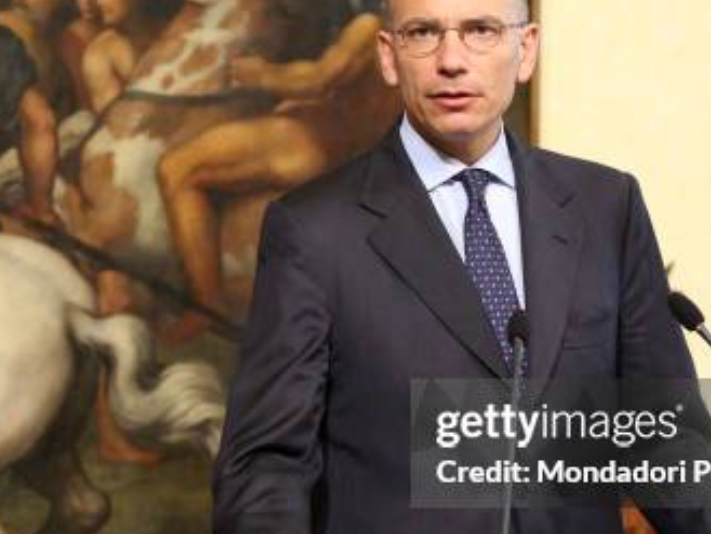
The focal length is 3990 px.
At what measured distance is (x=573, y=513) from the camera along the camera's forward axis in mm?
6281

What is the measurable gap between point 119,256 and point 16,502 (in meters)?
0.69

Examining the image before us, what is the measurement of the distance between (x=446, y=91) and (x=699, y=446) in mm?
706

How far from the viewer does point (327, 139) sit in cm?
992

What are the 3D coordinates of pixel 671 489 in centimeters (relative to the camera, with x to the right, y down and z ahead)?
(51, 36, 642)

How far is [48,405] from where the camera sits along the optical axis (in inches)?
356

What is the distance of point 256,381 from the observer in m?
6.16

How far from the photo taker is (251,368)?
20.3 feet

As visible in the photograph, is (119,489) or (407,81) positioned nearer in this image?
(407,81)

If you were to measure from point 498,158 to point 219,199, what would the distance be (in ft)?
9.59

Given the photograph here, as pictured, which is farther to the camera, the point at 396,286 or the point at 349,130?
the point at 349,130

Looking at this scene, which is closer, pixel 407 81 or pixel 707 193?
pixel 407 81

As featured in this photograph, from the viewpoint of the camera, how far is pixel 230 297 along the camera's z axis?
31.6ft

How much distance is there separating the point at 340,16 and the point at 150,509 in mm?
1424

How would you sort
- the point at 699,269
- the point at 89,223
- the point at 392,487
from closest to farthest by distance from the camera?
1. the point at 392,487
2. the point at 89,223
3. the point at 699,269

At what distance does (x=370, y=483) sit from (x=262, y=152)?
352 cm

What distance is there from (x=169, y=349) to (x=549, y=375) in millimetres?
3176

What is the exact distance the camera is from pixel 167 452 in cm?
939

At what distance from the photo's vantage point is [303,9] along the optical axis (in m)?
9.86

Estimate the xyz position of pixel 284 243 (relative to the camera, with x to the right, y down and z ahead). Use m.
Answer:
(-0.12, -0.04, 6.50)

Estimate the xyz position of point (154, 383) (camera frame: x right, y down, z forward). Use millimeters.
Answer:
(-474, 275, 9390)

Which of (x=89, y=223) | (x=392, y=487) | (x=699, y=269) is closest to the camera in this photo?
(x=392, y=487)

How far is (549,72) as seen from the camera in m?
10.8
